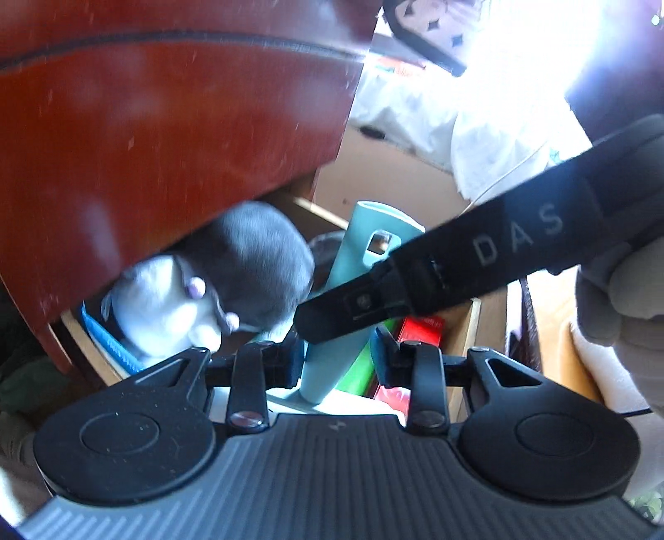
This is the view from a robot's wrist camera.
1. Give the pixel coordinates of any plush.
column 249, row 266
